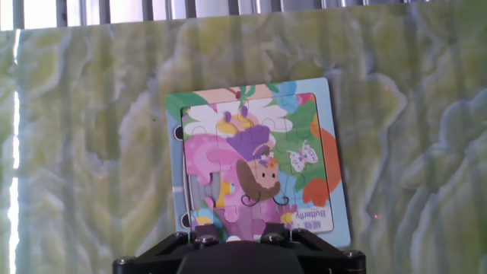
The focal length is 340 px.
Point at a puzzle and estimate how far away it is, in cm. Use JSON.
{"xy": [256, 164], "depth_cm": 29.9}
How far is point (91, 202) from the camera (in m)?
0.301
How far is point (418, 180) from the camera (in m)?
0.304
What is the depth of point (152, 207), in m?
0.300
